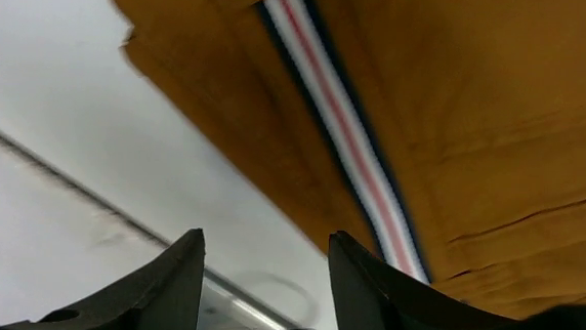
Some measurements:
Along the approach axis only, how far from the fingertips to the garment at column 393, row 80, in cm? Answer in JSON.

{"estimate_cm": 3.4}

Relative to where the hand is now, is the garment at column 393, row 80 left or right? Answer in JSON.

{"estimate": "right"}

